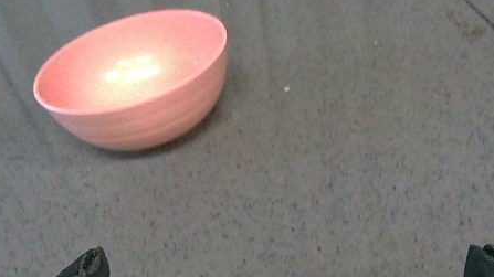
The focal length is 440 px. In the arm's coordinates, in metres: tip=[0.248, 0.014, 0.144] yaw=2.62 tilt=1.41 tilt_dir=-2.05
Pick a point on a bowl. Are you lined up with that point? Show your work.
Bowl: pixel (129, 86)
Going straight down, the gripper lands: below the image
Gap right in the image ~ -0.117 m
Gap up in the image ~ 0.251 m
Image right, in the arm's axes = (cos(yaw), sin(yaw)) = (cos(2.62), sin(2.62)) = (-0.867, 0.498)
Image up, in the arm's axes = (-sin(yaw), cos(yaw)) = (-0.498, -0.867)
Move = gap right * image right + gap up * image up = -0.117 * (-0.867, 0.498) + 0.251 * (-0.498, -0.867) = (-0.024, -0.276) m
Goal = tip + move = (0.248, 0.014) + (-0.024, -0.276) = (0.224, -0.262) m
Distance to move = sqrt((-0.024)**2 + (-0.276)**2) = 0.277 m
Lined up (within 0.02 m)? 0.277 >= 0.02, so no
